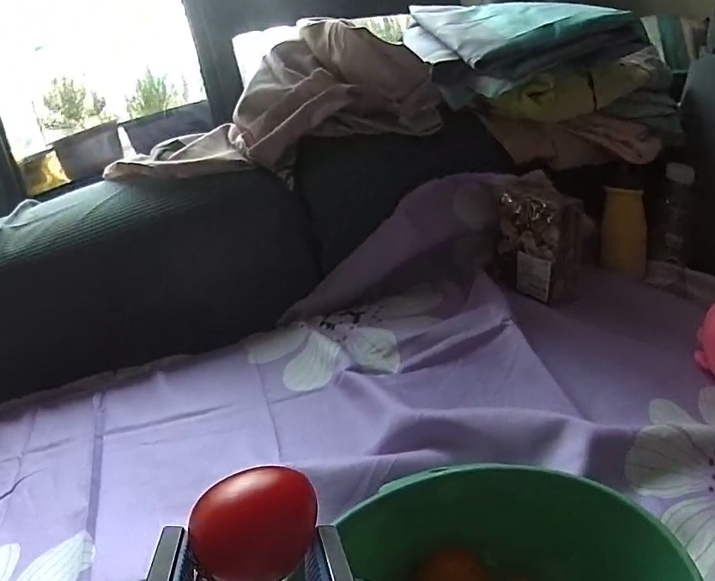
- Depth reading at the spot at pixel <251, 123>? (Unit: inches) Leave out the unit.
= 24.9
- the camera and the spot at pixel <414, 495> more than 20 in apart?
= No.
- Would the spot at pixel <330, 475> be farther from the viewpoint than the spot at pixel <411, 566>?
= Yes.
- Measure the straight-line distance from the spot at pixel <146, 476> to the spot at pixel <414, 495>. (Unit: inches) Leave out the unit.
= 9.8
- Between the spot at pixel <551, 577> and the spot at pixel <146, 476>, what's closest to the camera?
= spot at pixel <551, 577>
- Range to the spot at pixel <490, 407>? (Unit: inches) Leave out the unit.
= 16.6
